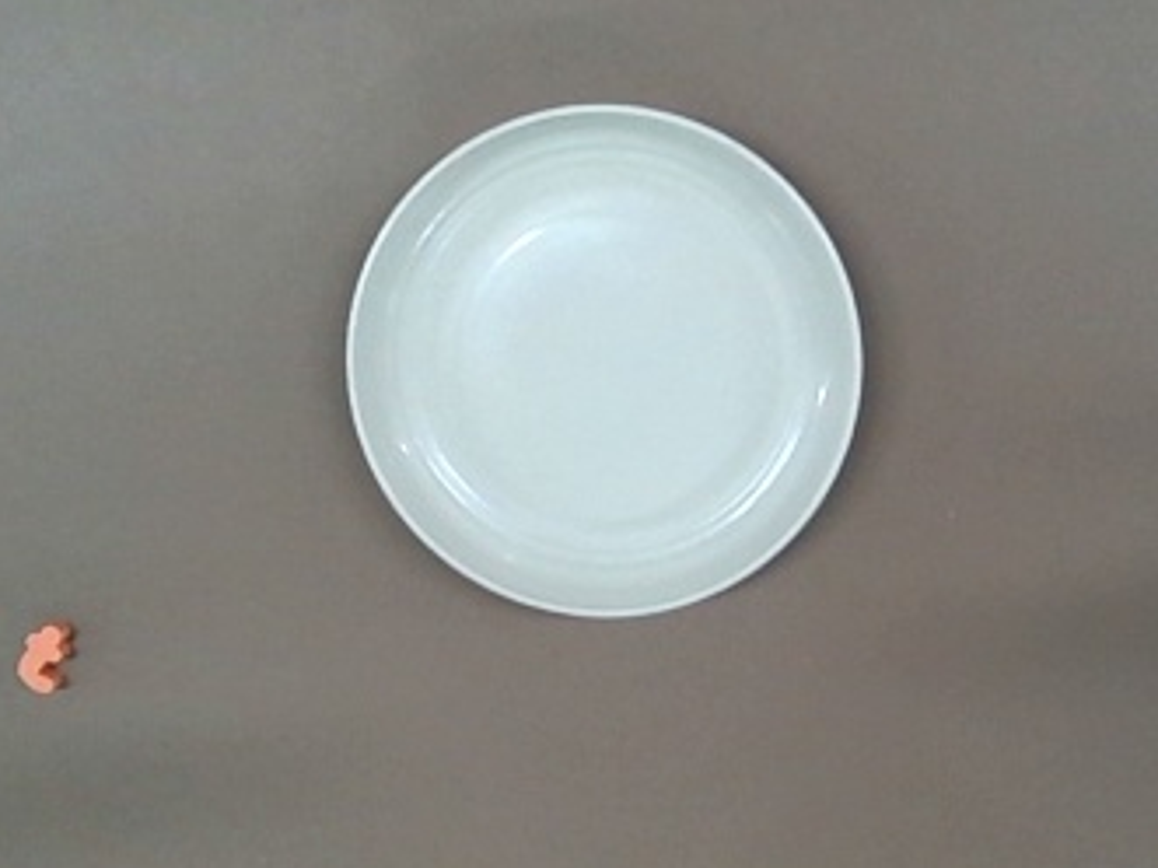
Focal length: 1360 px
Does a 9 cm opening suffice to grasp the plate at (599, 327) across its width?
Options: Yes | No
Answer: No
